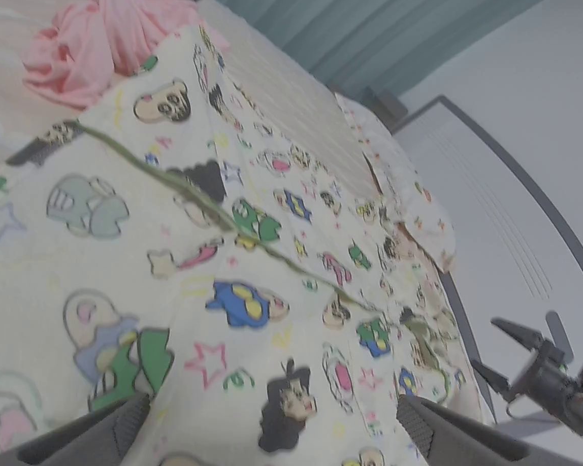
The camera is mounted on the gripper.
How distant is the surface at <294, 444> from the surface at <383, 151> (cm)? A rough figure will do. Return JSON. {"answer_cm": 81}
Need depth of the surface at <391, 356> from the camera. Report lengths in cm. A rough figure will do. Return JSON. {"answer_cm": 25}
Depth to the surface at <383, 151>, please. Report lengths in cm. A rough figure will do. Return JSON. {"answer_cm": 79}
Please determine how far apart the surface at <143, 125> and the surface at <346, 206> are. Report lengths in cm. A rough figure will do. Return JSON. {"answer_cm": 30}
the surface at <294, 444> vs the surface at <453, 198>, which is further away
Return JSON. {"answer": "surface at <453, 198>"}
